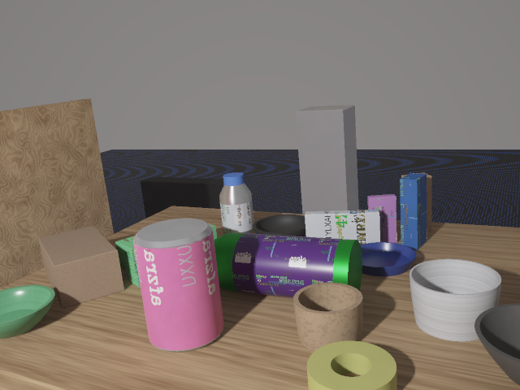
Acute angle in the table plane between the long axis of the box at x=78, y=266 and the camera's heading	29°
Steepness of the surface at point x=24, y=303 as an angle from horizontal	46°
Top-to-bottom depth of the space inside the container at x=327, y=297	3.6 centimeters
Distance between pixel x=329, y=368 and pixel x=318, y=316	5.4 centimeters
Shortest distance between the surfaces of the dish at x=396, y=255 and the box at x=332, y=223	0.4 centimeters
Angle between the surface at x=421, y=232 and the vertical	0°
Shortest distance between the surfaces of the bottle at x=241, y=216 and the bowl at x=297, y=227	0.7 centimeters
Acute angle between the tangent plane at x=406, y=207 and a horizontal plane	90°
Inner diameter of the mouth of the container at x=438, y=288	7.6 centimeters
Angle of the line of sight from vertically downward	75°
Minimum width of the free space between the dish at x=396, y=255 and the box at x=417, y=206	2.1 centimeters
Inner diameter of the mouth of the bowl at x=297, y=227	7.7 centimeters
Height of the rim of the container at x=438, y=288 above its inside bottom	4.4 centimeters
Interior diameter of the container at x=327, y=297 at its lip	5.4 centimeters
